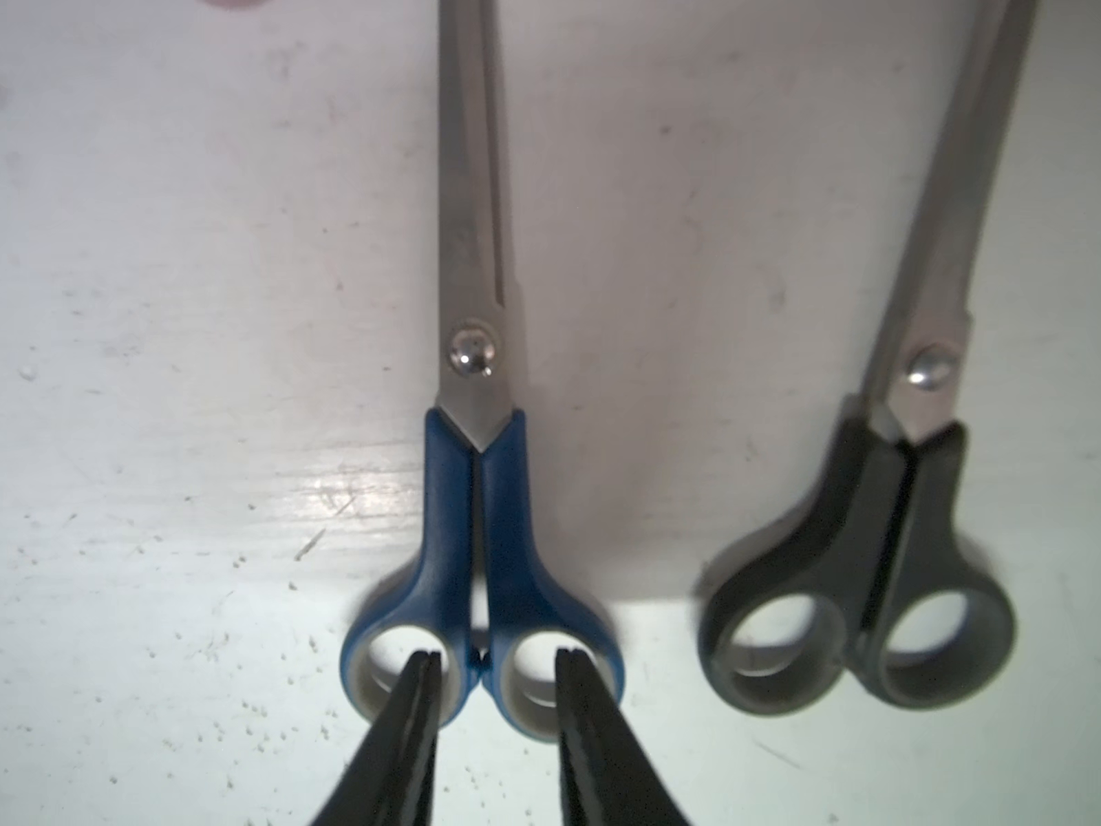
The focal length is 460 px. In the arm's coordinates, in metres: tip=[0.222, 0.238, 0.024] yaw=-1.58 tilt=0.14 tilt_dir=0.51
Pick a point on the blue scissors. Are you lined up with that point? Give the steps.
Blue scissors: pixel (475, 466)
Spot straight below the gripper: (492, 645)
Offset right in the image ≈ -0.004 m
Offset up in the image ≈ 0.038 m
Image right, in the arm's axes = (cos(yaw), sin(yaw)) = (cos(-1.58), sin(-1.58)) = (-0.009, -1.000)
Image up, in the arm's axes = (-sin(yaw), cos(yaw)) = (1.000, -0.009)
Move = offset right × image right + offset up × image up = -0.004 × (-0.009, -1.000) + 0.038 × (1.000, -0.009) = (0.038, 0.004) m
New position = tip + move = (0.222, 0.238) + (0.038, 0.004) = (0.260, 0.242) m
Length of the move = √(0.038² + 0.004²) = 0.038 m
Lined up (within 0.02 m)? 0.038 ≥ 0.02, so no
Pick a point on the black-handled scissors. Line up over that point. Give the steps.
Black-handled scissors: pixel (870, 555)
Spot straight below the gripper: (492, 645)
Offset right in the image ≈ 0.075 m
Offset up in the image ≈ 0.024 m
Image right, in the arm's axes = (cos(yaw), sin(yaw)) = (cos(-1.58), sin(-1.58)) = (-0.009, -1.000)
Image up, in the arm's axes = (-sin(yaw), cos(yaw)) = (1.000, -0.009)
Move = offset right × image right + offset up × image up = 0.075 × (-0.009, -1.000) + 0.024 × (1.000, -0.009) = (0.023, -0.075) m
New position = tip + move = (0.222, 0.238) + (0.023, -0.075) = (0.245, 0.163) m
Length of the move = √(0.023² + (-0.075)²) = 0.078 m
Lined up already (within 0.02 m)? 0.078 ≥ 0.02, so no
